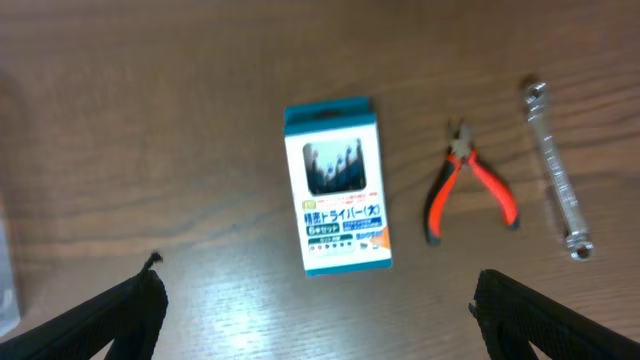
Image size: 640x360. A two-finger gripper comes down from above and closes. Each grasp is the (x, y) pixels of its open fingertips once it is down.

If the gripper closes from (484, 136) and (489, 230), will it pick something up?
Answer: Yes

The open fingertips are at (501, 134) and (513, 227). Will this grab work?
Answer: No

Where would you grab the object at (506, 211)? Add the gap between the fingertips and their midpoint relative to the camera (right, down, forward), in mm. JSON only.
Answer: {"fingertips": [[420, 188], [515, 183]], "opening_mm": 84, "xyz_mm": [134, 6, 287]}

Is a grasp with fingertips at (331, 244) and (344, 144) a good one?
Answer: No

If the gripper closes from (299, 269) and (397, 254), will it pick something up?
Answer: No

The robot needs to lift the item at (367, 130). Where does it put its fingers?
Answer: [[287, 201], [388, 188]]

